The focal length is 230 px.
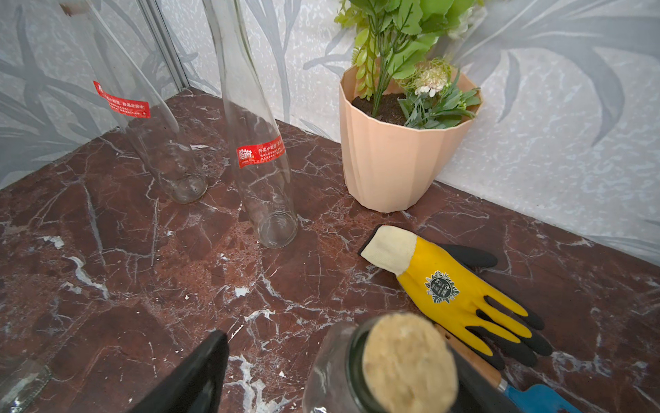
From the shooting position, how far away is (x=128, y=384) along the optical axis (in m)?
0.279

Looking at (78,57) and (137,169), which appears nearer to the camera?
(137,169)

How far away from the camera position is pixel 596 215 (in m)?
0.402

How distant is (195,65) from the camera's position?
673 millimetres

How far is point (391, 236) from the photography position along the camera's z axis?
0.376 metres

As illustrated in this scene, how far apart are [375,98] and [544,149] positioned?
292 mm

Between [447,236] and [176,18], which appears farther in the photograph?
[176,18]

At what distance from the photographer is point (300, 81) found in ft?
1.758

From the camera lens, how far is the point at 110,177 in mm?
483

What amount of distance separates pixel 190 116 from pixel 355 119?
0.516 m

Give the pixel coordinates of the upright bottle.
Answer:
(330, 379)

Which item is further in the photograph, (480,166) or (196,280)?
(480,166)

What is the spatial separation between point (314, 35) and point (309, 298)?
454 mm

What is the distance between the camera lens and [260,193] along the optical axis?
29.1 centimetres

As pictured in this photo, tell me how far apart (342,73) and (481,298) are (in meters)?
0.440

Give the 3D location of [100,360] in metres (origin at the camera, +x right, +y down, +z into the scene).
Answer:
(-0.281, 0.180, 0.293)

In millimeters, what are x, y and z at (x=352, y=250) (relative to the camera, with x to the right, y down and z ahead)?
(50, 66, 386)

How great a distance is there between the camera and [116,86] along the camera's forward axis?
0.292m
